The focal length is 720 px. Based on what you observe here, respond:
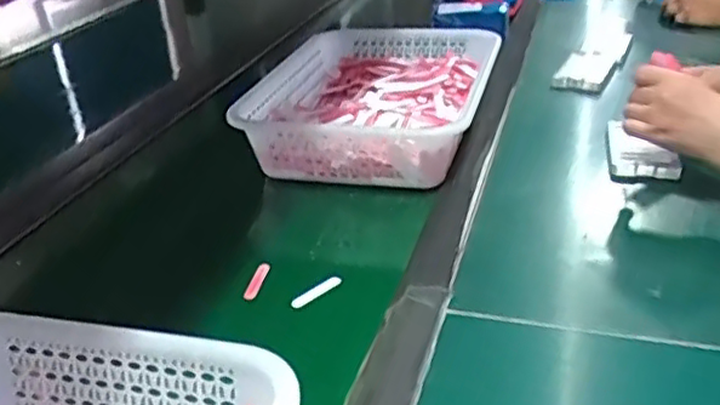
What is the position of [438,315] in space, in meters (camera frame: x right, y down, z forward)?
(0.061, 0.089, 0.565)

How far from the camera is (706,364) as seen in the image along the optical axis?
1.718ft

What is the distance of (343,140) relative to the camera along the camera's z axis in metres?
0.75

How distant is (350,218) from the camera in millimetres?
785

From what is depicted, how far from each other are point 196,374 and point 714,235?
48.8 centimetres

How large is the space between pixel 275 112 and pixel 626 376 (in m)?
0.50

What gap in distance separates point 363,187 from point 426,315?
0.25 metres

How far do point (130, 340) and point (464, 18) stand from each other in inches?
34.62

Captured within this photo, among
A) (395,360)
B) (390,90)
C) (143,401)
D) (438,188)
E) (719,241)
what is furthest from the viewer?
(390,90)

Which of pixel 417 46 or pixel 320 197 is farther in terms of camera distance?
pixel 417 46

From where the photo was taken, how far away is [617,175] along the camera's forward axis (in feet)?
2.64

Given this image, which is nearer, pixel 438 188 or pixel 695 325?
pixel 695 325

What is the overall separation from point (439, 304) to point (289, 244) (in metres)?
0.27

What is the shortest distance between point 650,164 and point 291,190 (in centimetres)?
38.8

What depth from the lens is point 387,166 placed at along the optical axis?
759mm

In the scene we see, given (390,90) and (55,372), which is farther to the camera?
(390,90)

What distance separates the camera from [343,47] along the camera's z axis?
1.05 meters

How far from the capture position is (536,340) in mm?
545

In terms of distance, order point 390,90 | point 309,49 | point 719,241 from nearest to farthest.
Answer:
1. point 719,241
2. point 390,90
3. point 309,49

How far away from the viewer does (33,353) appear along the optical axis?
0.47 metres

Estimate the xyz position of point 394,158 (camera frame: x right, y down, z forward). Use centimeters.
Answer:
(3.6, -4.6, 75.1)

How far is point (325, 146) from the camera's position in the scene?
76.1cm

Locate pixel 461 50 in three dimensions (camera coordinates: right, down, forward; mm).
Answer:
(143, -214, 1014)
